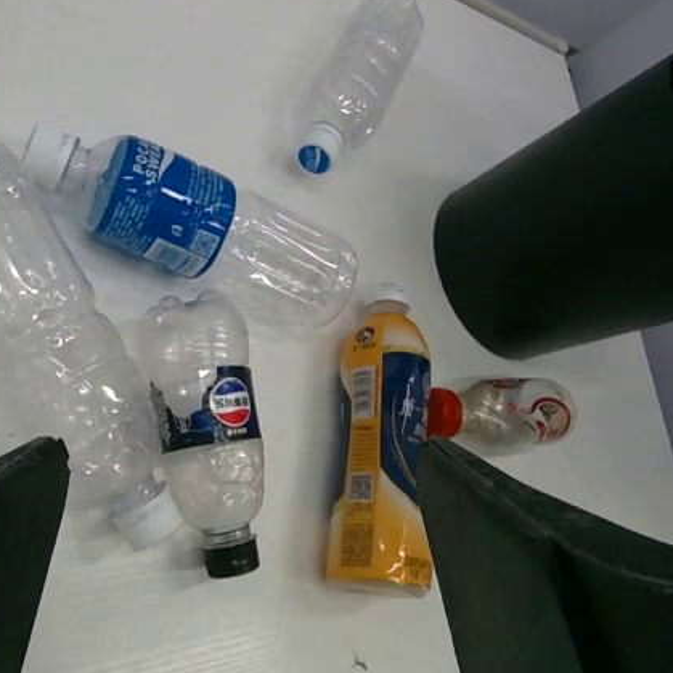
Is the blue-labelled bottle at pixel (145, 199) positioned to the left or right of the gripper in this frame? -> Hmm, left.
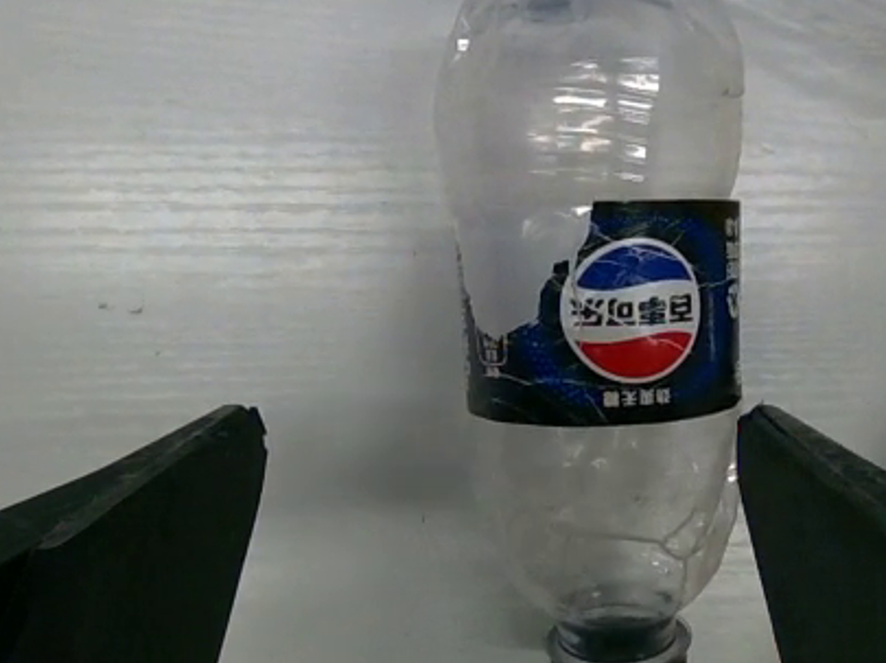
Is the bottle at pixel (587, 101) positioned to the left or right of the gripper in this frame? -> Hmm, right.
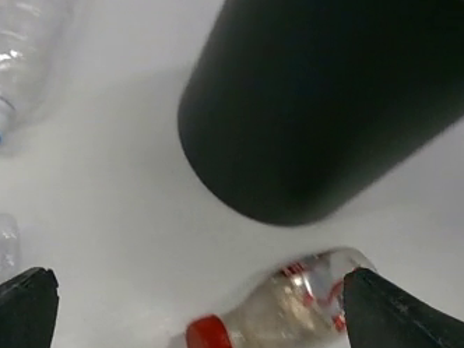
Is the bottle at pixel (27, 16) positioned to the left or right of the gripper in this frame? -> Hmm, left.
